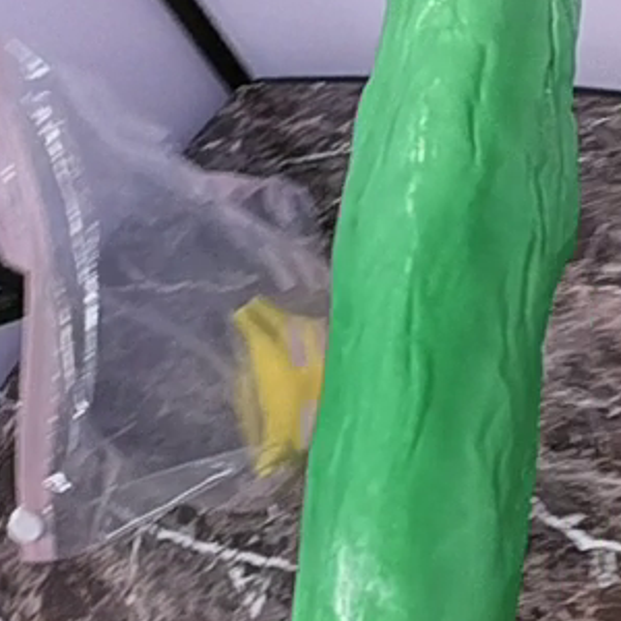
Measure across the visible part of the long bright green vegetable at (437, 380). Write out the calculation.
Real span ≈ 2.5 cm
Opposite edges: (327, 363), (538, 396)
Apparent span = √((538 - 327)² + (396 - 363)²) = 214 px
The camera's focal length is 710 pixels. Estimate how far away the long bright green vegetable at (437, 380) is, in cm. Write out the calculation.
Depth = focal length × real span / apparent span = 710 × 2.5 / 214 = 8.3 cm
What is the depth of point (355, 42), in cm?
74.5
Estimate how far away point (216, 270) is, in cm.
32.2
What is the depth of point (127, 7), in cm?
77.9
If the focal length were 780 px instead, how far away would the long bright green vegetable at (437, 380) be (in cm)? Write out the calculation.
Depth = focal length × real span / apparent span = 780 × 2.5 / 214 = 9.1 cm
